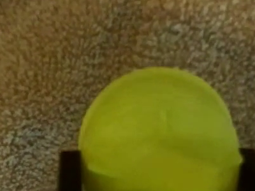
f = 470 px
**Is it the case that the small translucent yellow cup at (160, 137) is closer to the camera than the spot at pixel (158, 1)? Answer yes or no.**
yes

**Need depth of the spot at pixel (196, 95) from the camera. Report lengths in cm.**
15.2

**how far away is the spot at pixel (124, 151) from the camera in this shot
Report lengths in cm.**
14.5

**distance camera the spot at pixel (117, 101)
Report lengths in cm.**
15.1

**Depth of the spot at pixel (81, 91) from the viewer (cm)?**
18.3

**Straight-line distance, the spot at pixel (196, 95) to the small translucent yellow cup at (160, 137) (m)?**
0.019

